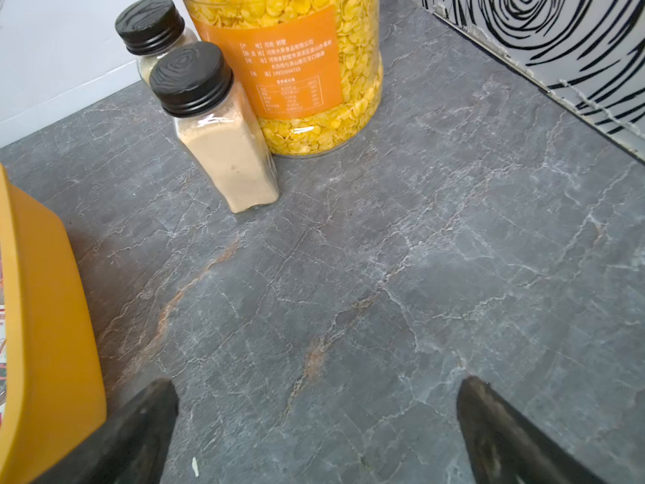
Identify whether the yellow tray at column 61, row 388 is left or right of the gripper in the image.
left

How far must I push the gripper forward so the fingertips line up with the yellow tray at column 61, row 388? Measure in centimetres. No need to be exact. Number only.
4

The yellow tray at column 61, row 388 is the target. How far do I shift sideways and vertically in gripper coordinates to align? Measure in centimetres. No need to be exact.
13 to the left, 5 down

